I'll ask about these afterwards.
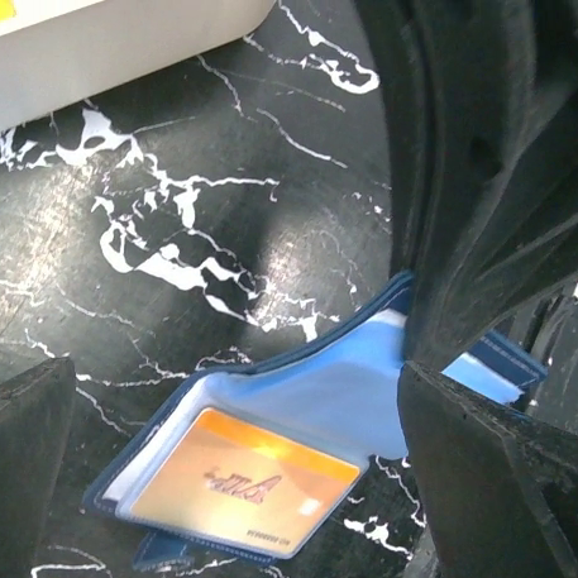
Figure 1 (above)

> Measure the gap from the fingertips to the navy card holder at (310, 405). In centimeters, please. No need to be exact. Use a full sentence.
The gap from the gripper tips to the navy card holder at (310, 405) is around 4 centimeters.
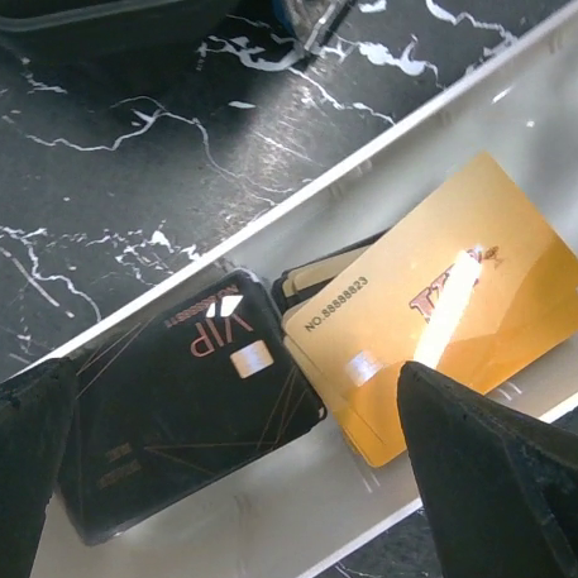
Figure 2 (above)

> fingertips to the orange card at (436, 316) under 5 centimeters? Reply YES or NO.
NO.
